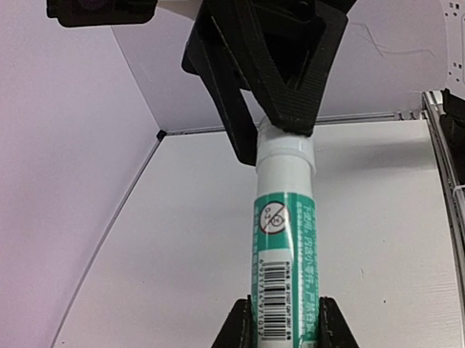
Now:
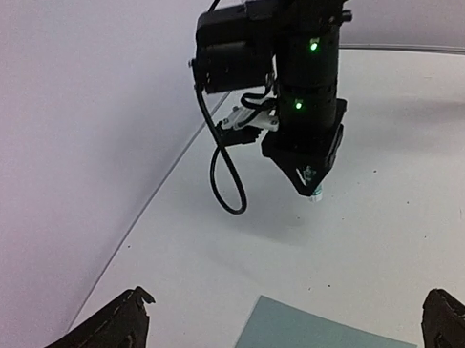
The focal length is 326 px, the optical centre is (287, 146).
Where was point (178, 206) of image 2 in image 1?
[102, 299]
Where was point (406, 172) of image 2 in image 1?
hidden
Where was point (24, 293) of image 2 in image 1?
out of view
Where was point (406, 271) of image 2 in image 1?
hidden
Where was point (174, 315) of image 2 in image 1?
out of view
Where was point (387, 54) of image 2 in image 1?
hidden
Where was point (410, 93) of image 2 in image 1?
hidden
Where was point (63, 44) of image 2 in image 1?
out of view
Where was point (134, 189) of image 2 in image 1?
[58, 286]
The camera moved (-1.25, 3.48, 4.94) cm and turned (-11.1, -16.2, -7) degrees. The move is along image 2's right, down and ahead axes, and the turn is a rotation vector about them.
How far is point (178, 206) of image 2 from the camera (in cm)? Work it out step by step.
Same point in image 1: (102, 299)
Lens distortion: too large to triangulate
Estimated depth ≈ 59.1 cm
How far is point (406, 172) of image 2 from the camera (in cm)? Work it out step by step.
Same point in image 1: hidden, so can't triangulate
Estimated depth ≈ 48.0 cm
